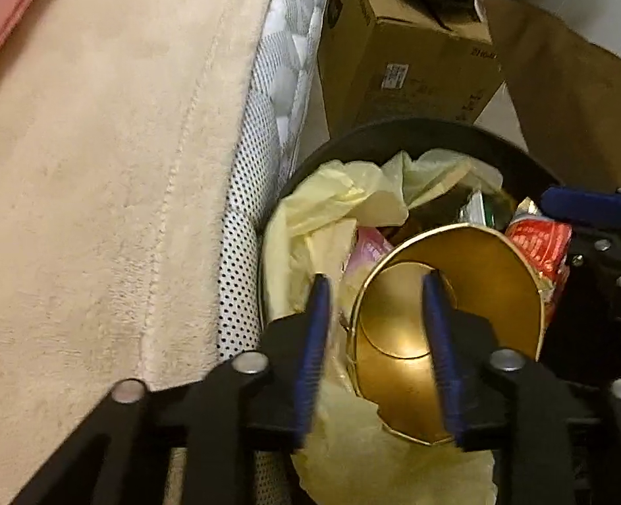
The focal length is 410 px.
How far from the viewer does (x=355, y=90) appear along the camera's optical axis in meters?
0.709

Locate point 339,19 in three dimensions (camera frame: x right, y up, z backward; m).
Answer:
(0.048, 0.479, -0.736)

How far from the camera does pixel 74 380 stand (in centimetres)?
11.4

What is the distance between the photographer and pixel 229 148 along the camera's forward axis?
0.541 feet

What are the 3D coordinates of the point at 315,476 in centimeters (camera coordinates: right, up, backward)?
(-0.1, -7.3, -11.8)

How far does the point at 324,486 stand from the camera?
4.63 inches

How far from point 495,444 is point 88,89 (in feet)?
0.669

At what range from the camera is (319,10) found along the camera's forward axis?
28.1cm

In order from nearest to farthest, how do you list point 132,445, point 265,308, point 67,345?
point 132,445 < point 67,345 < point 265,308

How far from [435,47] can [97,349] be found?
694mm

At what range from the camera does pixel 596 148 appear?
0.724ft

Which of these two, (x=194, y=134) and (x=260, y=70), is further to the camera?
(x=260, y=70)

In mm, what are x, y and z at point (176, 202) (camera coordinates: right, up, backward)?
(-51, 18, -148)

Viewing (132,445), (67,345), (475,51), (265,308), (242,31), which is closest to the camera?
(132,445)

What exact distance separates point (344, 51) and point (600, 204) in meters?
0.663

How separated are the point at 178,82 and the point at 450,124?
0.160 m

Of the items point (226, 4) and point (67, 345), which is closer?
point (67, 345)

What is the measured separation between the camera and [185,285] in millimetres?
137

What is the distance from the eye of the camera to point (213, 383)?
0.080 m

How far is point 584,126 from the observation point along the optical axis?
230mm

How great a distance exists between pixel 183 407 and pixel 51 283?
83 mm

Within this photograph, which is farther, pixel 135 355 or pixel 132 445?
pixel 135 355

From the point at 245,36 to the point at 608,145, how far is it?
256 millimetres
